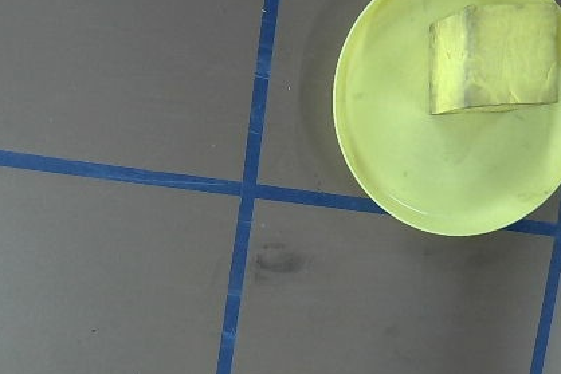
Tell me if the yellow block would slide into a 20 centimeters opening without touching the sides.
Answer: yes
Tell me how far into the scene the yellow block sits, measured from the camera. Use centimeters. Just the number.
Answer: 37.6
